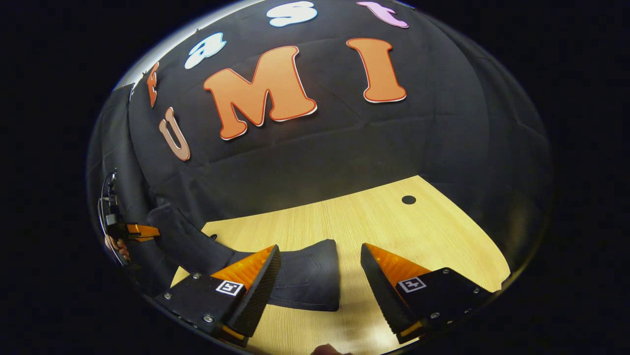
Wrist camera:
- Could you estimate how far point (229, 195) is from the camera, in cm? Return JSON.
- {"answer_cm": 65.8}
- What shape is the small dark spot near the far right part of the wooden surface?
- Round, slightly oval
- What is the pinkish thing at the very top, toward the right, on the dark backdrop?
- A letter t
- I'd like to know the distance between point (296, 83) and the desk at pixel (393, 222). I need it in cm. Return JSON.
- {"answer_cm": 58.4}
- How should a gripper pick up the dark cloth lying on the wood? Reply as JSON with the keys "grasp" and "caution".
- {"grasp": "pinch a free edge or corner between the two fingers", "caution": "lift slowly so the fabric does not slip or bunch up"}
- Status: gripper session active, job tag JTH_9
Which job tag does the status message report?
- The status message reports job tag JTH_9.
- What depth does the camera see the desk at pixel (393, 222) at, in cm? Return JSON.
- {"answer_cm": 45.1}
